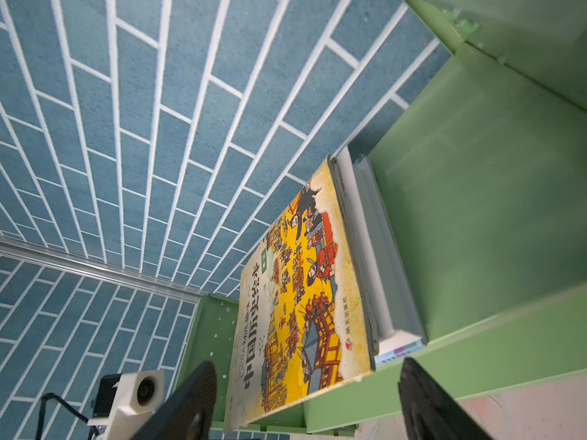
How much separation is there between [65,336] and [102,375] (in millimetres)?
121

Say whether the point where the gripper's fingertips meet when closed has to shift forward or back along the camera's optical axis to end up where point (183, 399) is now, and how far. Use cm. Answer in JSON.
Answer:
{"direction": "back", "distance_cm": 2.1}

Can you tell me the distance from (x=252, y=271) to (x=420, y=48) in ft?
0.972

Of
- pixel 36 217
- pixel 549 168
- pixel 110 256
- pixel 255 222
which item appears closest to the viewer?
pixel 549 168

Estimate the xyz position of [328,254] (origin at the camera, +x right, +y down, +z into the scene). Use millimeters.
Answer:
(28, 26, 196)

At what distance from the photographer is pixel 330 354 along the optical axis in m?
0.156

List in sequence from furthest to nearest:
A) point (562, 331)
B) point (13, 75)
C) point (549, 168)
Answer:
1. point (13, 75)
2. point (562, 331)
3. point (549, 168)

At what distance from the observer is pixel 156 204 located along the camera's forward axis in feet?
1.438

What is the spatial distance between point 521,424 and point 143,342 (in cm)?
77.4

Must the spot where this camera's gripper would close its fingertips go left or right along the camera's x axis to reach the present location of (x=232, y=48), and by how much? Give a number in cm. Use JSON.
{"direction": "left", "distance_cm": 5.9}

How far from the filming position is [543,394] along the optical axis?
279mm

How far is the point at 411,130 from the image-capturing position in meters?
0.232

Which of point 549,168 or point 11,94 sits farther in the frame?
point 11,94

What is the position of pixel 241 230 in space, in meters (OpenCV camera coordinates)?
(-0.099, 0.020, 0.479)

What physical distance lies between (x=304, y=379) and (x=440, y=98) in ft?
0.785

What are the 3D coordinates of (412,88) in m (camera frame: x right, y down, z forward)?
(0.119, -0.122, 0.248)

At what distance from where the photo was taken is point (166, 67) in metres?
0.254

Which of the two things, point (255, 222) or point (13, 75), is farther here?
point (255, 222)

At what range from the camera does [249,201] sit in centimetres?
40.8

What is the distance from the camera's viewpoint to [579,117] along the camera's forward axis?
0.401ft

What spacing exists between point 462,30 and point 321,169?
152 millimetres

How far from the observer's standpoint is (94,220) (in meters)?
0.499

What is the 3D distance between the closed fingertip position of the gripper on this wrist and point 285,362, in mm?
125

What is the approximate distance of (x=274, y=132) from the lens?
0.991ft

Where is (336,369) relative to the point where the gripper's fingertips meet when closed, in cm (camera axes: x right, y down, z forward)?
(2.3, 3.1, 5.3)

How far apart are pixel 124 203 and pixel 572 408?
0.670m

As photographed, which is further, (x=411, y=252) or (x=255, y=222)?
(x=255, y=222)
